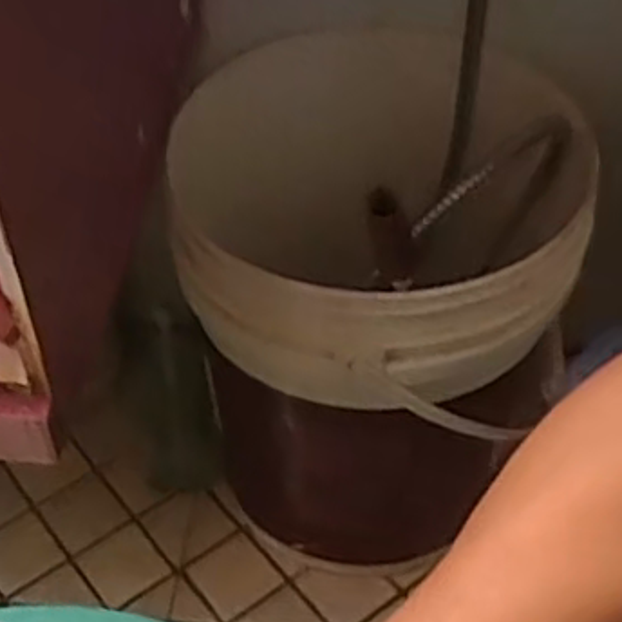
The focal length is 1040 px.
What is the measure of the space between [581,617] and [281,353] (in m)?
0.402

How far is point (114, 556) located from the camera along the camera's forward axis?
938 millimetres

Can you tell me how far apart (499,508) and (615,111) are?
820 mm

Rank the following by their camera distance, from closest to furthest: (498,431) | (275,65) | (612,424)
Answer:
(612,424), (498,431), (275,65)

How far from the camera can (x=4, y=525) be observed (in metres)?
0.966

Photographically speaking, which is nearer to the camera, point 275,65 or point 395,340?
point 395,340

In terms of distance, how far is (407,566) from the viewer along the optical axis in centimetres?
91.7

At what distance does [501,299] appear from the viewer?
0.670 meters

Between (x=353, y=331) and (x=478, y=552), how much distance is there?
330 mm

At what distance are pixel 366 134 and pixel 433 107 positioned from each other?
0.065 m

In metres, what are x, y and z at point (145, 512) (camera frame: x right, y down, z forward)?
(-0.157, 0.191, 0.968)

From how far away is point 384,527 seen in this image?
0.877 m

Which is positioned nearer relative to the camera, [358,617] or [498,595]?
[498,595]

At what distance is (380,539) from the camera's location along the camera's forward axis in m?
0.895

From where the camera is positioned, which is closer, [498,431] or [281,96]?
[498,431]

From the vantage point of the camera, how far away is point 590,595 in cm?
32.3

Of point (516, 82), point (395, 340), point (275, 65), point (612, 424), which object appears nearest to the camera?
point (612, 424)

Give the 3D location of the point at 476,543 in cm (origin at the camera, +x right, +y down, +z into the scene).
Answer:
(5.5, 7.7, 34.6)

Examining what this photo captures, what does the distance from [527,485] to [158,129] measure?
616 millimetres

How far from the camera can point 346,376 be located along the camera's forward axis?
70.0 centimetres

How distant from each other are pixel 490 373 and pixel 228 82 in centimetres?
30.8

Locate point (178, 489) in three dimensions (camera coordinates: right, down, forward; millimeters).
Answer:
(-128, 172, 991)

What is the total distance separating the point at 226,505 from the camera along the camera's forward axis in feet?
3.230
